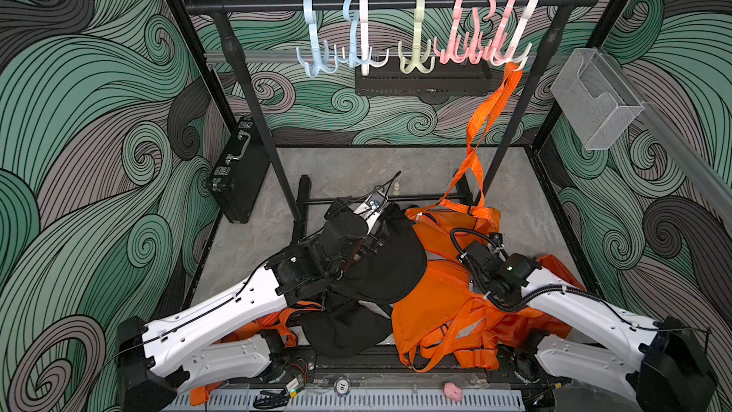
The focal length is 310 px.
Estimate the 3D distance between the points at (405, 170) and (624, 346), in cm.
81.3
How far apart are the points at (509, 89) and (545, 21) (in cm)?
48.9
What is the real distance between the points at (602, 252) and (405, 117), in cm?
77.1
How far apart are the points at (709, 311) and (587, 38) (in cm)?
75.8
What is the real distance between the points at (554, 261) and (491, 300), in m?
0.39
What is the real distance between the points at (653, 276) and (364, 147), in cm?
96.2
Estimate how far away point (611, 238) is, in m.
0.90
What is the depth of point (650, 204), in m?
0.77
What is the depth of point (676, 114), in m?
0.70
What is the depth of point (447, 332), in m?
0.80
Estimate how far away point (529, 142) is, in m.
1.28
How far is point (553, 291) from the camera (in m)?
0.52
